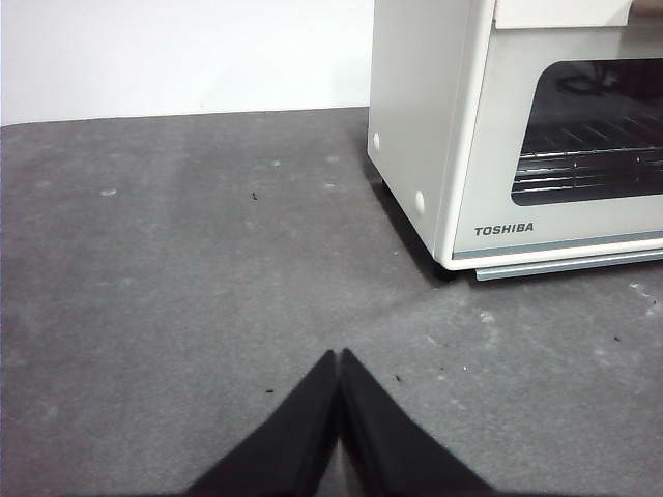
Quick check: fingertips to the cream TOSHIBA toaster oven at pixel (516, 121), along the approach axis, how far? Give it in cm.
16.9 cm or so.
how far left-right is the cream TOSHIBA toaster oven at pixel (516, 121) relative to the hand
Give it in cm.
Looks like 9.8 cm right.
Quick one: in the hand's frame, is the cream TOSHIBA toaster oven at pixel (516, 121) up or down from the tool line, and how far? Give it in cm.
It's 4.5 cm up in the gripper's frame.
